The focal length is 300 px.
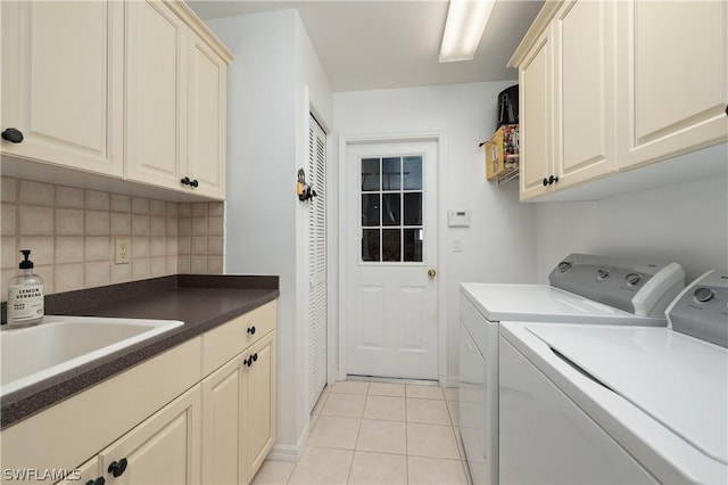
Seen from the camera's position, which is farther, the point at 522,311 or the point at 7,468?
the point at 522,311

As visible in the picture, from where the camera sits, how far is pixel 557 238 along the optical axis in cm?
210

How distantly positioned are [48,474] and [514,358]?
1.18 meters

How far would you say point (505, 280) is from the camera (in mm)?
2467

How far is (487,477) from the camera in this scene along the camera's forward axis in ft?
3.96

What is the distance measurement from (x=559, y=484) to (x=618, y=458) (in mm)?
273

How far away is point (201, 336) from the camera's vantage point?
105 cm

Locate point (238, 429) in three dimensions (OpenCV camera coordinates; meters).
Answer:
(-0.53, 0.80, 1.27)

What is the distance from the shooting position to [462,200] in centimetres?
252

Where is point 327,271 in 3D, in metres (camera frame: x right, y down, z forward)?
(-0.32, 0.25, 2.57)

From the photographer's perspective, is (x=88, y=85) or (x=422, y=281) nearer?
(x=88, y=85)

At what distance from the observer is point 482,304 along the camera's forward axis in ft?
4.16

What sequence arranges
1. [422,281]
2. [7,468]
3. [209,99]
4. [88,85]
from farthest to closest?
[422,281], [209,99], [88,85], [7,468]

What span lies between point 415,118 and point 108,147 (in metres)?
2.15

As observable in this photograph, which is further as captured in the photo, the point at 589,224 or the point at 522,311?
the point at 589,224

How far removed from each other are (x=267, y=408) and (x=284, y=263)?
0.75m

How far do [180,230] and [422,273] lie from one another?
1830 mm

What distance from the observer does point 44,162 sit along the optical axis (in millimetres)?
844

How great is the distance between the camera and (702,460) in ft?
1.28

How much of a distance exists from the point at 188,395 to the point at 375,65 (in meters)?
2.32

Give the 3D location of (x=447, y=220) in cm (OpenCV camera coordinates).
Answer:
(70, -19, 251)

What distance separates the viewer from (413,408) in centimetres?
219

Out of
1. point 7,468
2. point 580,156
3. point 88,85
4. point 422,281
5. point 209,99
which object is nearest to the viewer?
point 7,468
